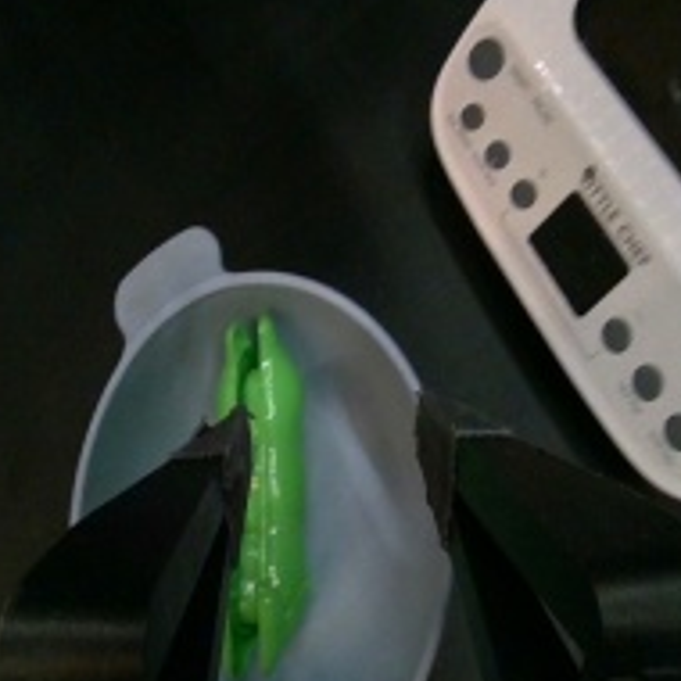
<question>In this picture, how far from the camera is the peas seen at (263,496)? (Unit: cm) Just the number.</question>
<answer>18.6</answer>
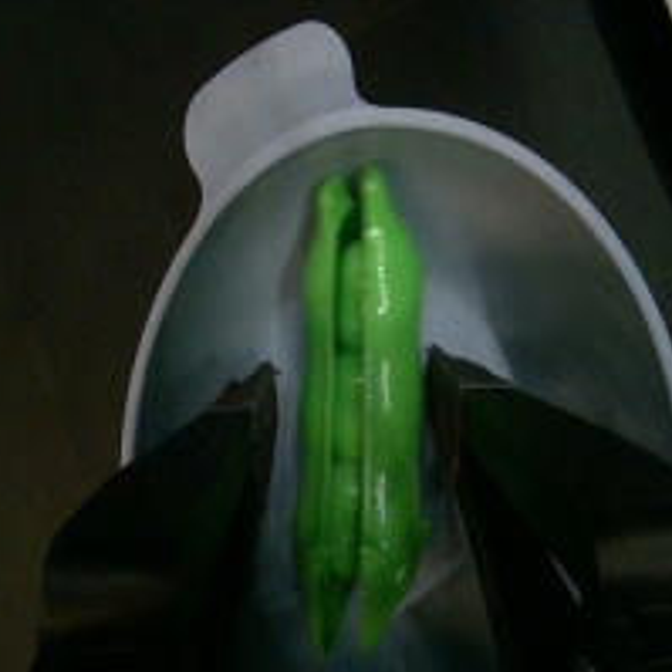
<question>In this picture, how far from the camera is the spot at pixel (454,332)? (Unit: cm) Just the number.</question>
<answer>14.8</answer>
